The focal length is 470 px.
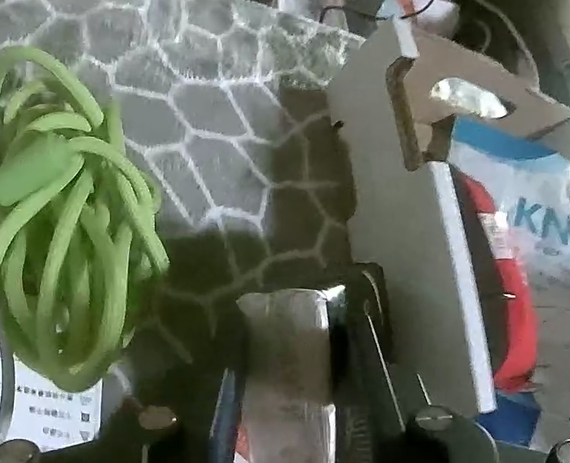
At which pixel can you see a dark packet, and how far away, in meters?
(288, 379), 0.113 meters

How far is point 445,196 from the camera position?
0.16 metres

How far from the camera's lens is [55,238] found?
4.70 inches

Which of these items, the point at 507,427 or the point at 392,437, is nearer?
the point at 392,437

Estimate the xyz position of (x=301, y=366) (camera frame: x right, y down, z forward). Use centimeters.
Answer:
(0.4, 3.3, 11.2)

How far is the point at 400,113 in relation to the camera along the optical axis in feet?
0.62

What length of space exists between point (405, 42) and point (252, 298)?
137mm

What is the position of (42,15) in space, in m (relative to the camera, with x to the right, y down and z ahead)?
(-0.110, -0.096, 0.178)

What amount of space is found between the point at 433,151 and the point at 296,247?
113 millimetres

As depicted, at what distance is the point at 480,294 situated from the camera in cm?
16.4

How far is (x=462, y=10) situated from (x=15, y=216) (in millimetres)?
759

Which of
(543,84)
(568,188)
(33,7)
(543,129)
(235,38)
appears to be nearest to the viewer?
(33,7)

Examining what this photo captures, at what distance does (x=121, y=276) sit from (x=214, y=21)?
15.9 cm

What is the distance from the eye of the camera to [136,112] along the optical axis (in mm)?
187

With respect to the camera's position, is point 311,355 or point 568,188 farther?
point 568,188

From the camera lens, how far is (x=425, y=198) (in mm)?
167

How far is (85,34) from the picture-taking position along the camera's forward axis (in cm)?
18.6

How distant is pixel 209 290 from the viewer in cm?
17.7
